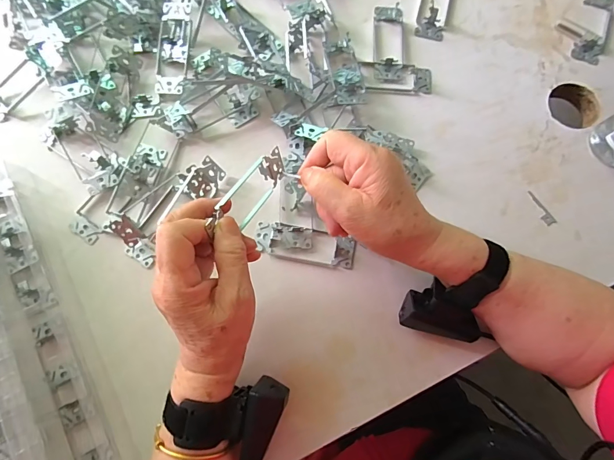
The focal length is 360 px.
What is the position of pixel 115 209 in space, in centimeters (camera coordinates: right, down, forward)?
(-20.5, -2.1, 38.7)

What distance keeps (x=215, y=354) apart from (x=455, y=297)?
0.689 feet

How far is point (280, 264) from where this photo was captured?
14.94 inches

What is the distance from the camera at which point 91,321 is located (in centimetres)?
36.0

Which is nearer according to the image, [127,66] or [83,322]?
[83,322]

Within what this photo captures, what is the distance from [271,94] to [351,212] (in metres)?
0.220

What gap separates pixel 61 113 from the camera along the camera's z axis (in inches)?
15.44

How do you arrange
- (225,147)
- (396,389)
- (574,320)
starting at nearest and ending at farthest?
(574,320), (396,389), (225,147)

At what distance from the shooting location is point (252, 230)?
389mm

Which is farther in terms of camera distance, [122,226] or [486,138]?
[486,138]

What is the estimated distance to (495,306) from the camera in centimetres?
31.1

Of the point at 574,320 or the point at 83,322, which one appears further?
the point at 83,322

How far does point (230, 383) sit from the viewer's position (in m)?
0.290

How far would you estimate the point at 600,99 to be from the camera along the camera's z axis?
0.429 m

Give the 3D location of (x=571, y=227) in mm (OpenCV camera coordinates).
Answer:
(286, -1, 392)

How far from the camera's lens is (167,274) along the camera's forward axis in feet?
0.816

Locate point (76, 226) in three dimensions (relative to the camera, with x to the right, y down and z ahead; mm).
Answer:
(-246, -3, 384)

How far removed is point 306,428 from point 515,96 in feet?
1.421

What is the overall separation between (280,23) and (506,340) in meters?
0.435

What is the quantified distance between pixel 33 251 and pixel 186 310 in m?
0.231

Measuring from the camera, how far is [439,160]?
409 mm

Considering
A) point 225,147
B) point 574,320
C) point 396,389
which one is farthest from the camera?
point 225,147

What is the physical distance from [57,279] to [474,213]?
1.464 feet
